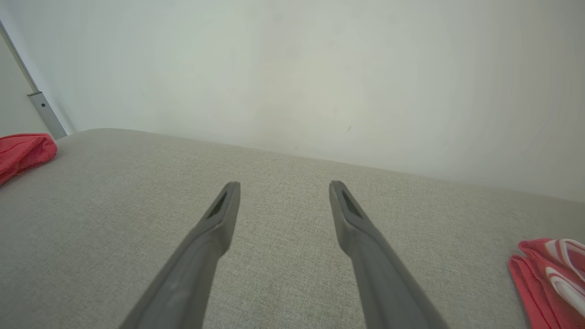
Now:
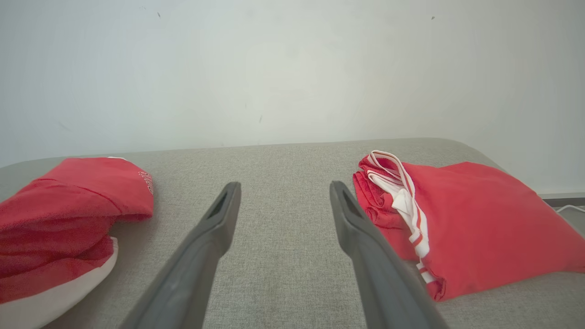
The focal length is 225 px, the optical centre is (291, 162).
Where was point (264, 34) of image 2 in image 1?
[386, 22]
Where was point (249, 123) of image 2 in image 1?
[335, 129]
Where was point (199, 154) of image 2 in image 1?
[278, 163]
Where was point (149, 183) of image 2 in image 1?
hidden
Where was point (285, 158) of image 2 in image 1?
[392, 197]
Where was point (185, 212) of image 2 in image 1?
[259, 258]
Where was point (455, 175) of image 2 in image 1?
out of view
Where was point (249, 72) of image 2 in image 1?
[353, 70]
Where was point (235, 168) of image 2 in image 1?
[325, 199]
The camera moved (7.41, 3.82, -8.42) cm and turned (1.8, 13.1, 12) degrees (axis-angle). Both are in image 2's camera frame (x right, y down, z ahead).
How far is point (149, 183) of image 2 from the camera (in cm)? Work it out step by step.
Match in image 1: hidden, so can't triangulate
Depth by eye ≈ 28.1 cm
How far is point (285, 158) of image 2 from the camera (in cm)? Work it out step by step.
Match in image 1: (392, 197)
Lens distortion: small
Corrected for the turn = (392, 197) rotated by (-1.8, -13.1, -12) degrees = (341, 186)
Disparity in x = 341 − 285 = 56 px
Pixels from centre = 341 − 291 = 50 px
Depth = (focal length × move right − pixels from centre × move ahead) ÷ disparity = (225 × 7.41 − 50 × (-8.42)) ÷ 56 = (1667.25 − (-421)) ÷ 56 = 2088.25 ÷ 56 = 37.3 cm
